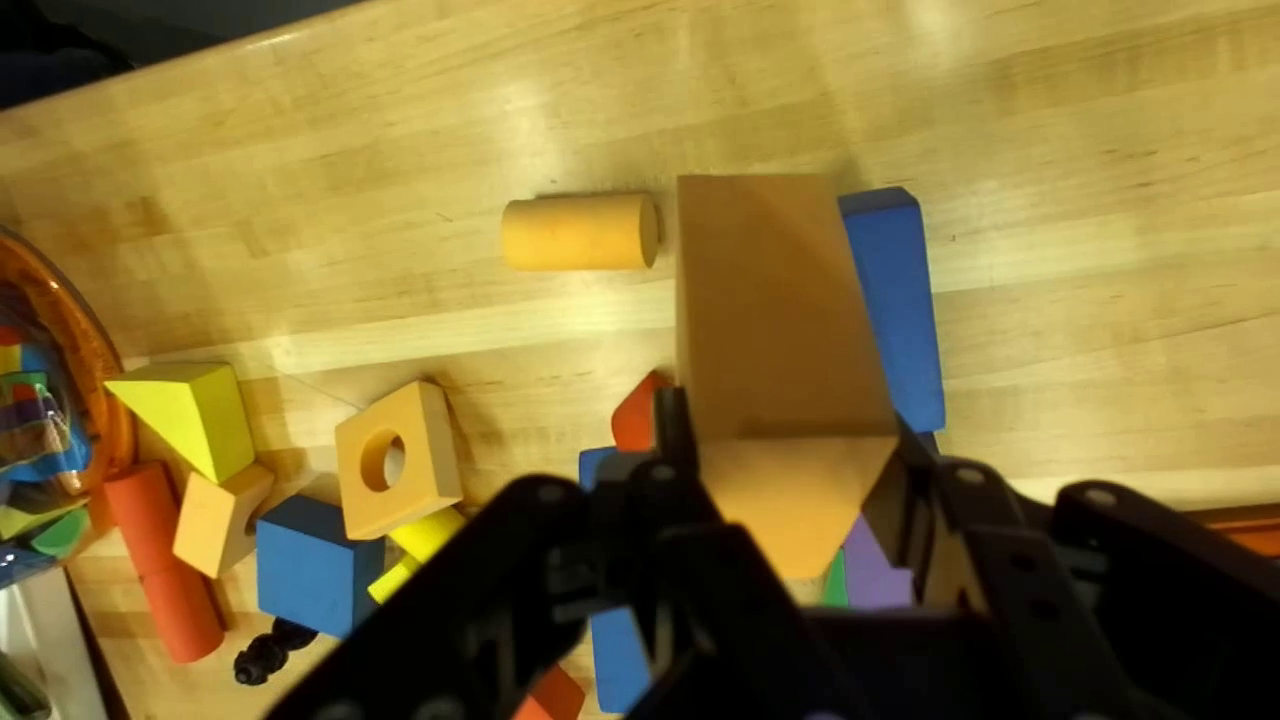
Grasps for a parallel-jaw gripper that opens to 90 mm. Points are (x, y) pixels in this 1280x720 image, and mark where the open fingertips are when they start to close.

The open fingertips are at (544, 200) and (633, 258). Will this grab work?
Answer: No

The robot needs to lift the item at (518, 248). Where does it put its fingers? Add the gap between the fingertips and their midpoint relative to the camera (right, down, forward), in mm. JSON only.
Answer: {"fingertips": [[584, 174], [593, 281]], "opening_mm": 57, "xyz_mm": [-28, -70, 395]}

